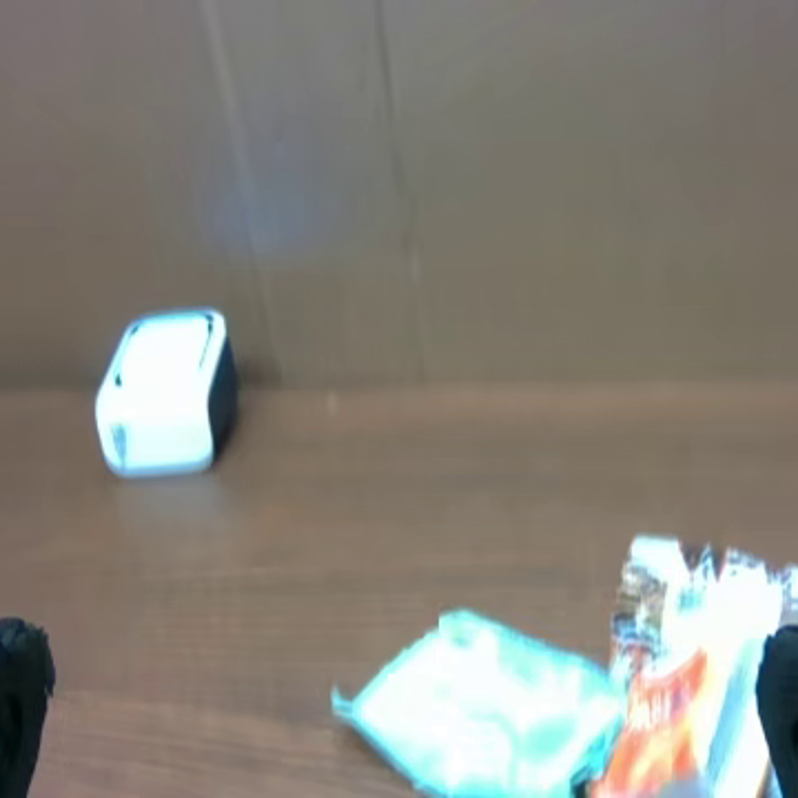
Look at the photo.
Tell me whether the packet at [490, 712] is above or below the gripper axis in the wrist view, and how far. Down by 16.5 cm
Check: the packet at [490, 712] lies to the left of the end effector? No
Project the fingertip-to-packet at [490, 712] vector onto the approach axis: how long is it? About 13.8 cm
